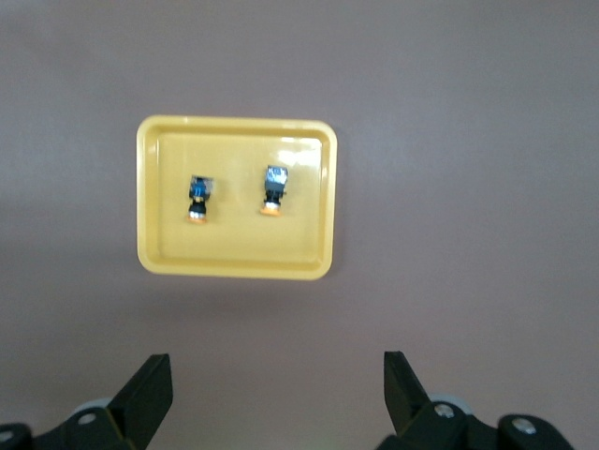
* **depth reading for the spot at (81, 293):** 65.4 cm
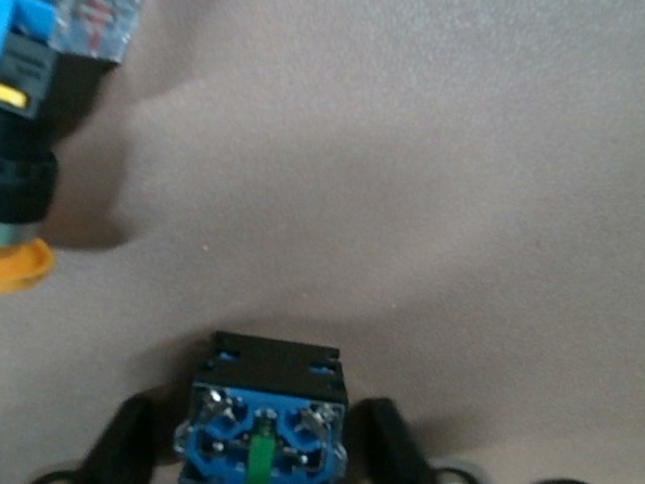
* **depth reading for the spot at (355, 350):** 14.6 cm
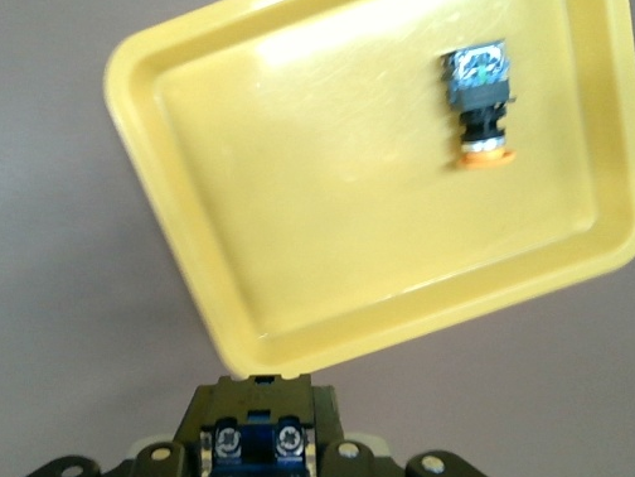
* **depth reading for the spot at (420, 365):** 41.0 cm
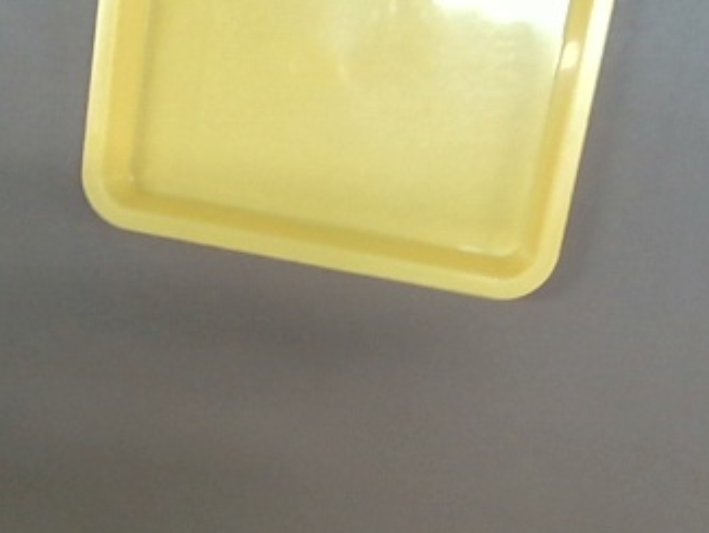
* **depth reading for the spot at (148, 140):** 60.6 cm
